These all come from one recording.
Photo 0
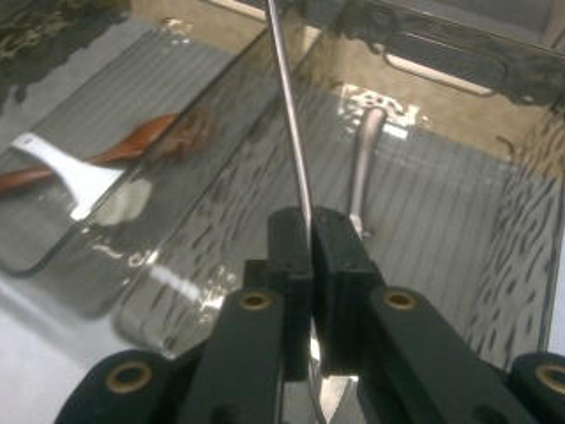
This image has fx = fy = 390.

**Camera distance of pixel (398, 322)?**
That's 6.4 centimeters.

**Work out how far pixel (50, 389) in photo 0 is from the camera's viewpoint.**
Depth: 20.2 centimeters.

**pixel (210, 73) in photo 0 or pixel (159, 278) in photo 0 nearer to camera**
Looks like pixel (159, 278) in photo 0.

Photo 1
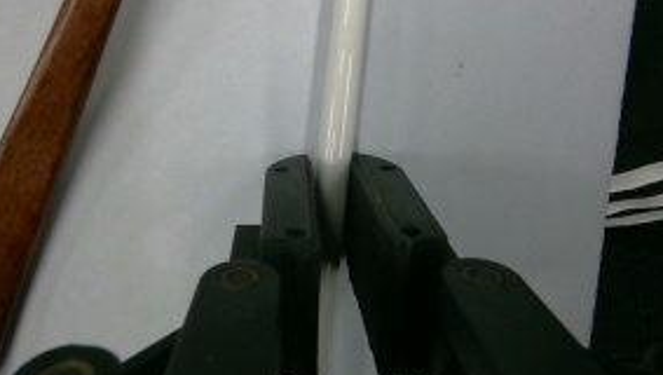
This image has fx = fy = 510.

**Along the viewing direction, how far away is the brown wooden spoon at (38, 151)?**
9.6 centimeters.

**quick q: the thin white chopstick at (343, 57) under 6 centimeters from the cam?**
Nope.

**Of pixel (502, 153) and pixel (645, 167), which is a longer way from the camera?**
That's pixel (645, 167).

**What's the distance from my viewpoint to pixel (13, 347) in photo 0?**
Its depth is about 21.2 centimeters.

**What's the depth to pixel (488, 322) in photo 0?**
Somewhere near 20.2 centimeters.

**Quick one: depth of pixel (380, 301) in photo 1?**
7.9 centimeters, roughly.

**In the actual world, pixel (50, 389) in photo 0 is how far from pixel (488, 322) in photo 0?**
Roughly 23.6 centimeters in a straight line.

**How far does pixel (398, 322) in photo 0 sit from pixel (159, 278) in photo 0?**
~12.9 centimeters

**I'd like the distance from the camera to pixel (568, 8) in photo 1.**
About 10.6 centimeters.

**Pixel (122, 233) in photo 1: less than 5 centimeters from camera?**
Nope.

